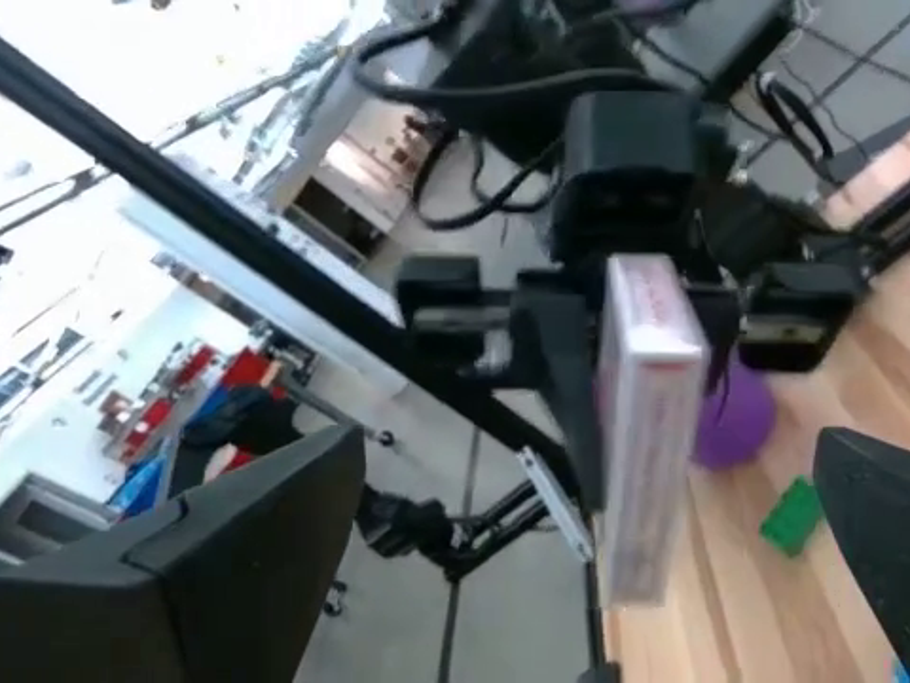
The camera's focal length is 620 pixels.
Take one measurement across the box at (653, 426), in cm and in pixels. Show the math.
Real size ≈ 11.3 cm
Endpoints: (653, 255), (653, 604)
Size in the image = 604 - 255 = 349 px
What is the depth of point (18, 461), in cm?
418.5
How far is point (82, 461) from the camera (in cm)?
434.2
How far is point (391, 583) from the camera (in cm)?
306.8
